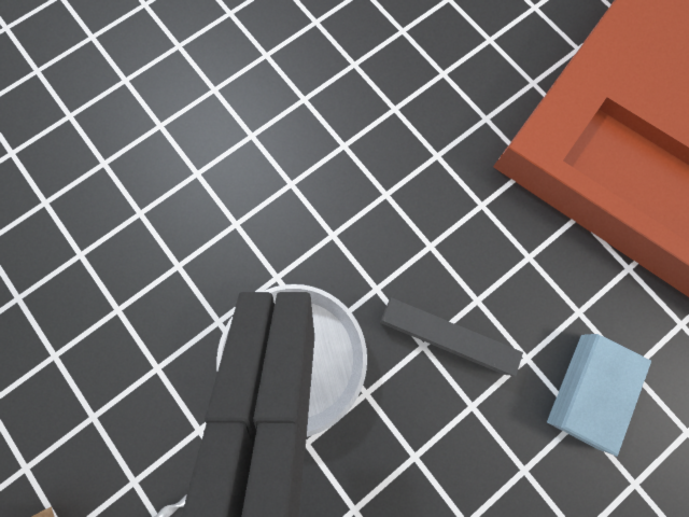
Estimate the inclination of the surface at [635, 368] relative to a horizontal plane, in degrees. 0°
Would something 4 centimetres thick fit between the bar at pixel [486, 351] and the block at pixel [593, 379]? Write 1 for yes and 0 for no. 0
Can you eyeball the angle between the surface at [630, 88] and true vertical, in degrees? 90°
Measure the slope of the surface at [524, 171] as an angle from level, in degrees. 90°
